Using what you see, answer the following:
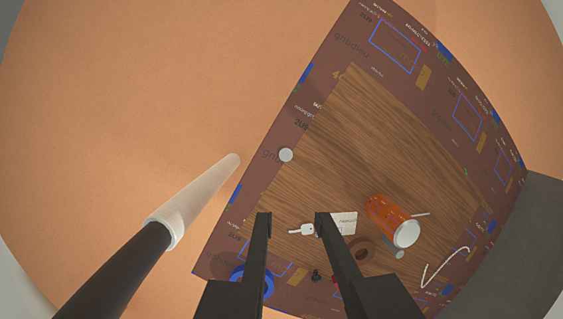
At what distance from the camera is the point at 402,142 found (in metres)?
0.395

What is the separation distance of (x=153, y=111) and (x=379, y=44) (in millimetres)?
1307

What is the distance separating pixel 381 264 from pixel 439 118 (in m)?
0.369

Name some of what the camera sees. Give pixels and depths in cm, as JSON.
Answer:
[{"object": "bolt", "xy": [316, 277], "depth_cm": 42.9}, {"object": "key", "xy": [304, 229], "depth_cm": 41.9}, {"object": "cylinder", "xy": [392, 247], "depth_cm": 37.6}, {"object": "coin", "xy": [285, 154], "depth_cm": 39.2}, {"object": "can", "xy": [393, 220], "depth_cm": 30.6}, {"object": "card", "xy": [345, 222], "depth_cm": 42.2}]

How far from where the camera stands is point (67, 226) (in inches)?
52.79

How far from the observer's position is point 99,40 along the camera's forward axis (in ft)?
3.496

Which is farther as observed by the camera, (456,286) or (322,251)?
(456,286)

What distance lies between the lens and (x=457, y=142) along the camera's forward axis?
1.304ft

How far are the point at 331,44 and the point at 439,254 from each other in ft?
1.977

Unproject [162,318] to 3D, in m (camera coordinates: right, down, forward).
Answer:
(-1.191, 1.598, 1.531)

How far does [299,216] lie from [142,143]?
1.266 metres

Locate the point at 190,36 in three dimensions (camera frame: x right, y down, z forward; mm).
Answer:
(-565, -758, 1110)

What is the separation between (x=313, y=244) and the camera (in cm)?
43.0

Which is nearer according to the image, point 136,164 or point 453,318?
point 453,318

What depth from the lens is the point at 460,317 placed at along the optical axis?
426 mm

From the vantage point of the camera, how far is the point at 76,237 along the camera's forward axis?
4.470ft

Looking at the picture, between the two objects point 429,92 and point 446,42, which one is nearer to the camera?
point 429,92

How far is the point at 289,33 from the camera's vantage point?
3.696ft
